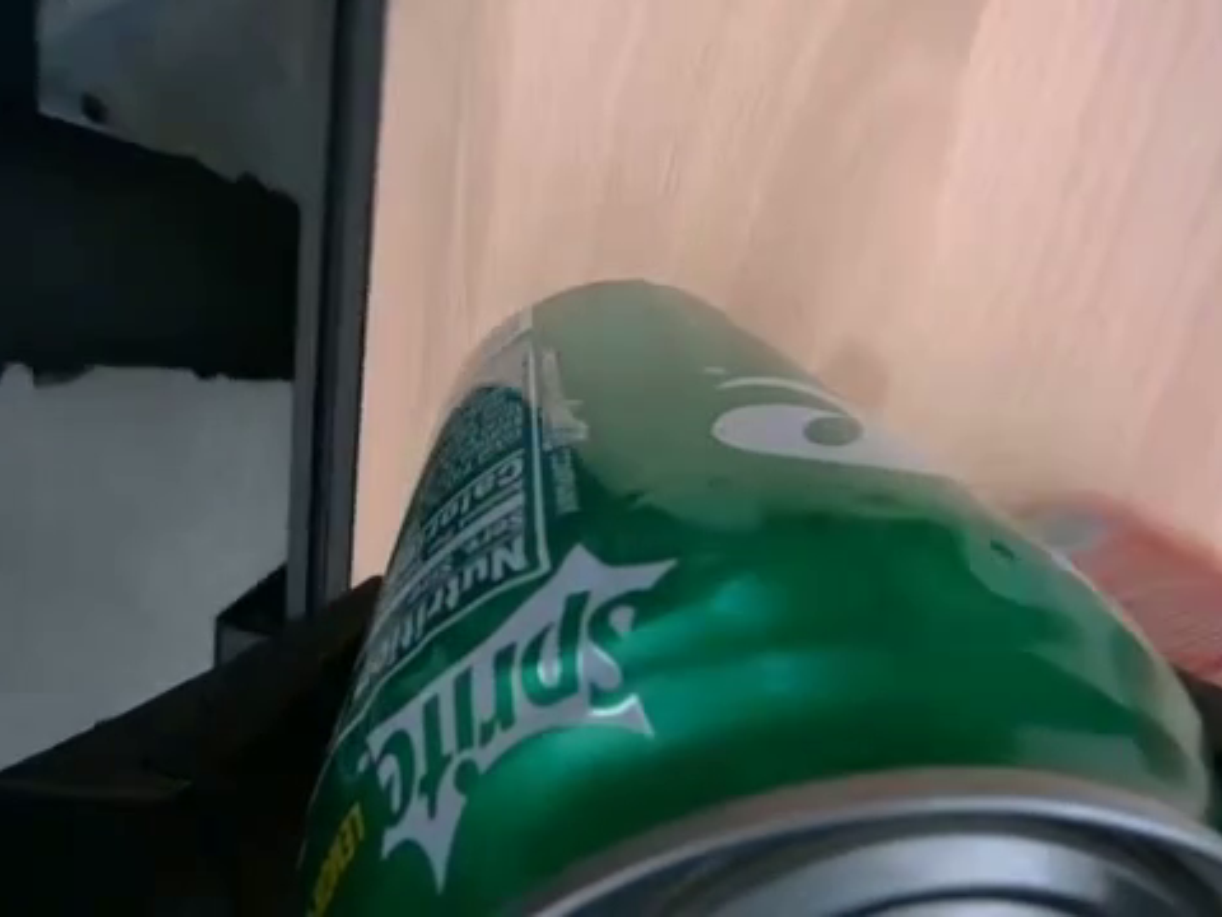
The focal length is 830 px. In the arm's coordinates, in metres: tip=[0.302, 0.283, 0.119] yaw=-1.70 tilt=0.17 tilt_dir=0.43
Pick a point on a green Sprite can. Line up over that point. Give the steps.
Green Sprite can: pixel (757, 666)
Where the gripper would land: (675, 473)
Error right in the image ≈ 0.005 m
Error up in the image ≈ 0.019 m (measured parallel to the ground, though from here the point appears below the landing spot)
Image right, in the arm's axes = (cos(yaw), sin(yaw)) = (cos(-1.70), sin(-1.70)) = (-0.129, -0.992)
Image up, in the arm's axes = (-sin(yaw), cos(yaw)) = (0.992, -0.129)
Move = error right * image right + error up * image up = 0.005 * (-0.129, -0.992) + 0.019 * (0.992, -0.129) = (0.018, -0.007) m
New position = tip + move = (0.302, 0.283) + (0.018, -0.007) = (0.320, 0.276) m
Length of the move = sqrt(0.018^2 + (-0.007)^2) = 0.019 m
Lined up before the move (within 0.02 m)? 0.019 < 0.02, so yes
